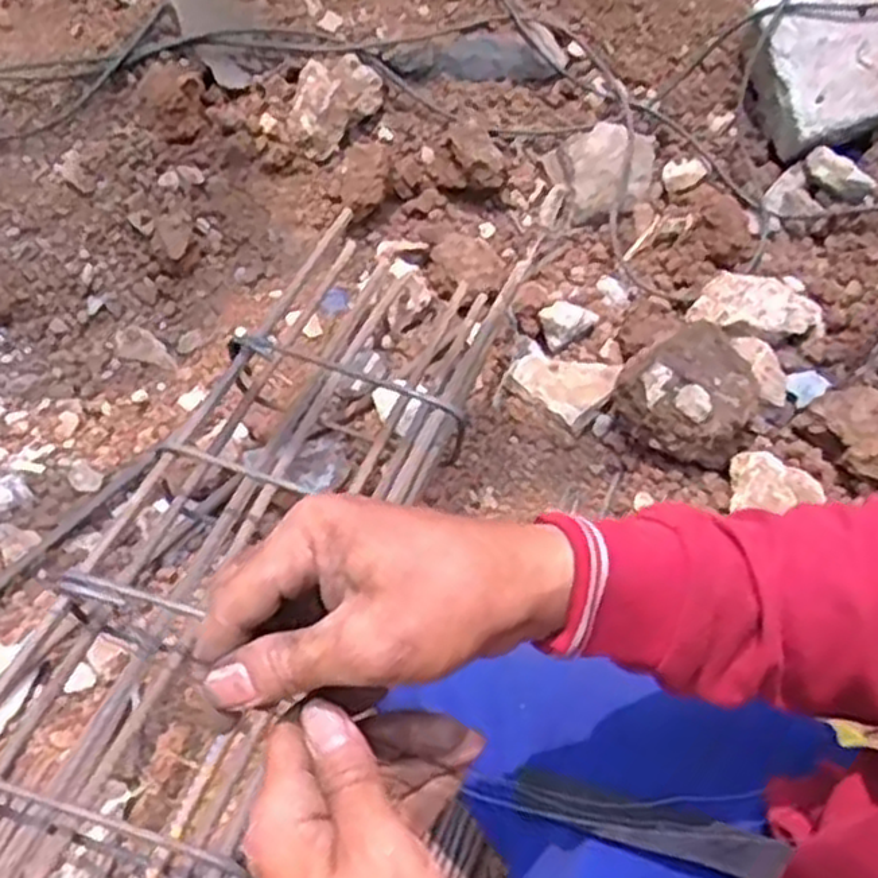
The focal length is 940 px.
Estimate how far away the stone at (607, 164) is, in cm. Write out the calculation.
Edge pixels: (603, 121), (603, 215)
Physical size ≈ 12.7 cm
Apparent size = 215 - 121 = 94 px
Distance = focal length * physical size / apparent size = 940 * 12.7 / 94 = 127.0 cm
